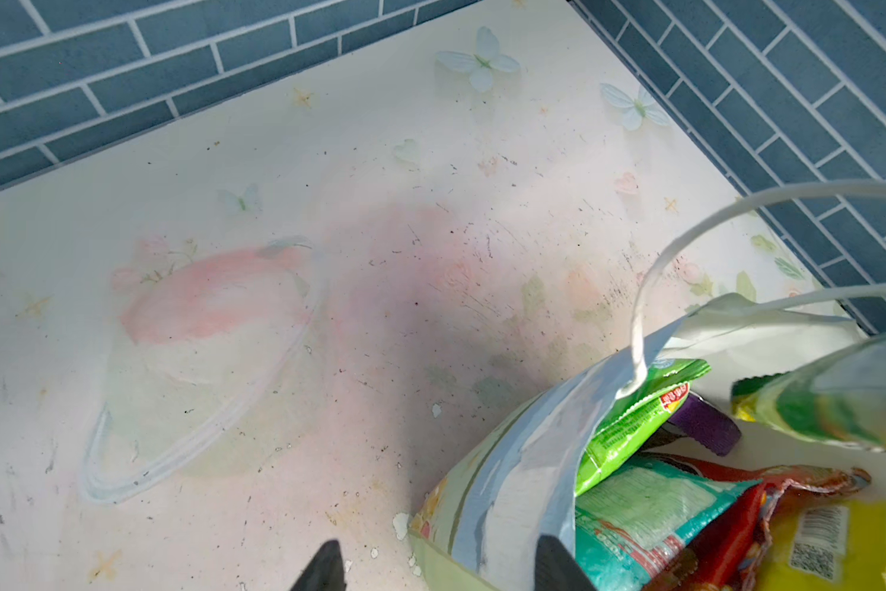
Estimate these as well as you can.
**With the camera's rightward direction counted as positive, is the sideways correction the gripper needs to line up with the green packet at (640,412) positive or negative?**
Positive

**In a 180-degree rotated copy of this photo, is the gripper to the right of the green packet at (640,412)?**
Yes

